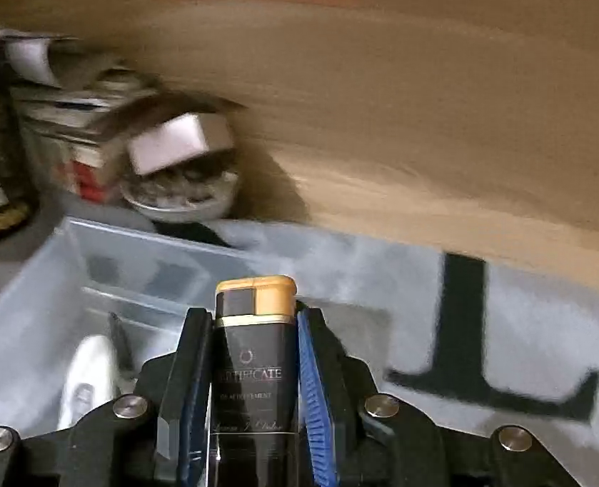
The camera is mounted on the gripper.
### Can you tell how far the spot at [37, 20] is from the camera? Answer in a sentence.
From where the picture was taken, the spot at [37, 20] is about 392 mm away.

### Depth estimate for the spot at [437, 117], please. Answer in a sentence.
The distance between the camera and the spot at [437, 117] comes out to 356 mm.

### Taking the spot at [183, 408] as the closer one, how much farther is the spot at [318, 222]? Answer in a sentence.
Relative to the camera, the spot at [318, 222] is deeper than the spot at [183, 408] by 371 mm.

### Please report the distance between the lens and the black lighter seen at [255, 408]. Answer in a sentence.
Looking through the camera, the black lighter seen at [255, 408] is about 102 mm away.

